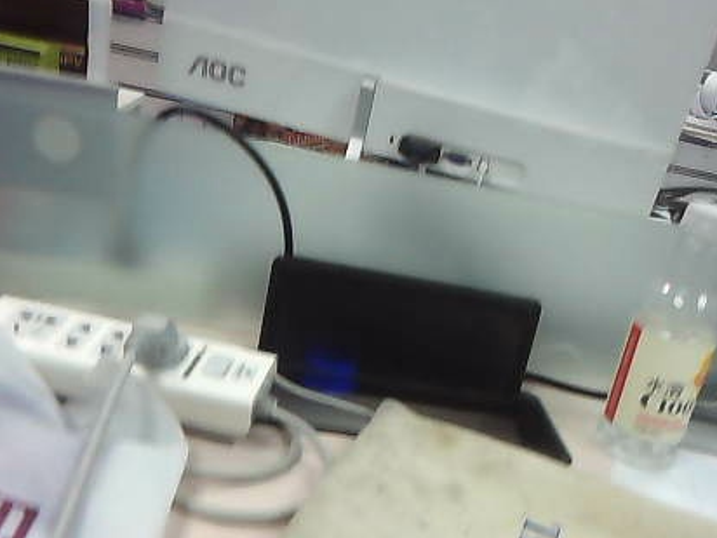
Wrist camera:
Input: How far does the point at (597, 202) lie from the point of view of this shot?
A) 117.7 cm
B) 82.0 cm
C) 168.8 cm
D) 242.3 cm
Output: B) 82.0 cm
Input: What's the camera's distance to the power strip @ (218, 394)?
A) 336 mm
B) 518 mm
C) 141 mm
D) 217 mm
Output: B) 518 mm
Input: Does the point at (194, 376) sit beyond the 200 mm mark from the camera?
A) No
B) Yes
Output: B) Yes
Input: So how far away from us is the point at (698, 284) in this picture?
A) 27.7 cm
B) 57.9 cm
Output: B) 57.9 cm
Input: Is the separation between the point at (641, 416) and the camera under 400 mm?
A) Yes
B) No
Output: B) No
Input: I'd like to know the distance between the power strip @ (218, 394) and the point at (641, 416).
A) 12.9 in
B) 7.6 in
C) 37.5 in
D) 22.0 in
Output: A) 12.9 in
